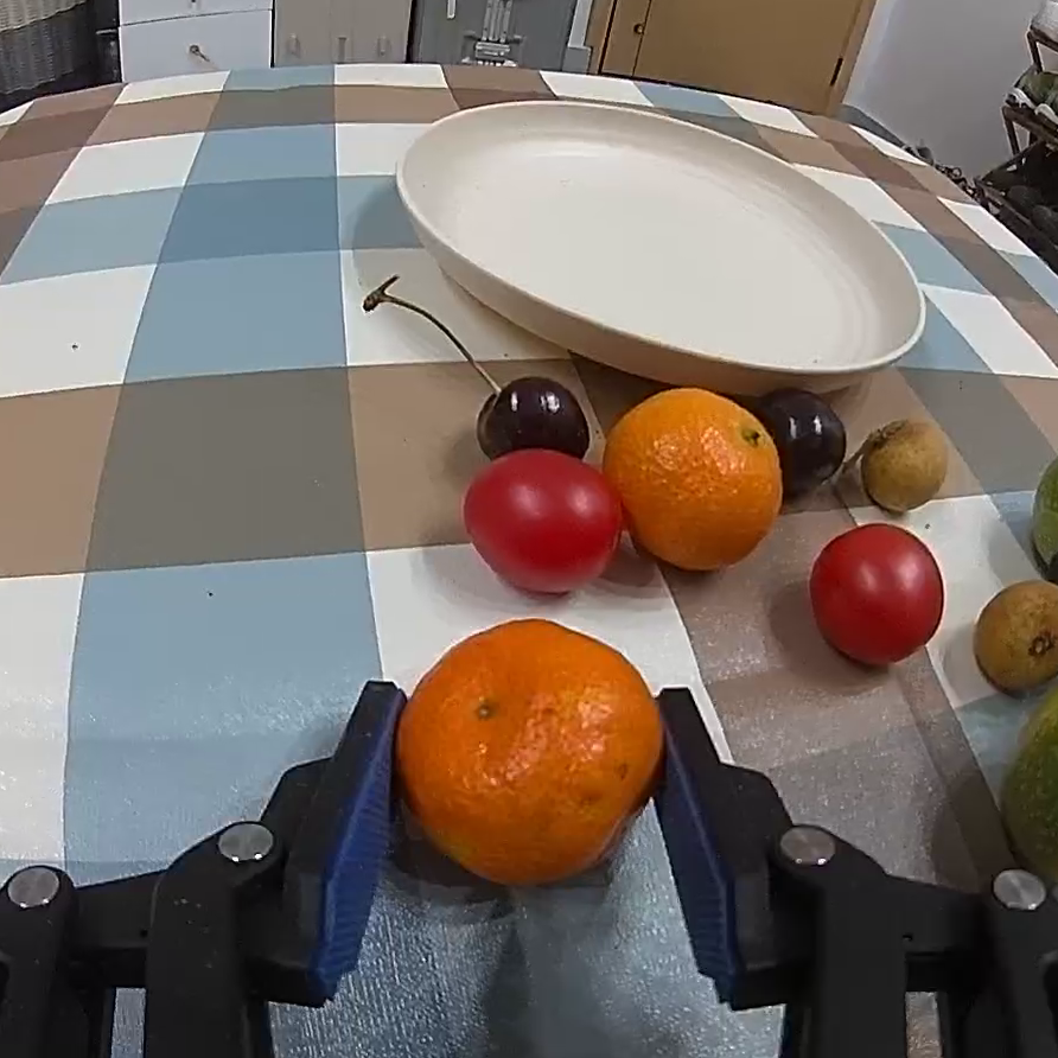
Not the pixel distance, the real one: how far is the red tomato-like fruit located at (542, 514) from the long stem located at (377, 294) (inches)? About 6.0 in
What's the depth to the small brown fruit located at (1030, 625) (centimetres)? About 19.8 cm
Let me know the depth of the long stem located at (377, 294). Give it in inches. About 11.6 in
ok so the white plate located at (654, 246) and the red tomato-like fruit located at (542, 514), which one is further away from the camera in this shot The white plate
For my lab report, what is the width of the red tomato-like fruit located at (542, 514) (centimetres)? About 4.0 cm
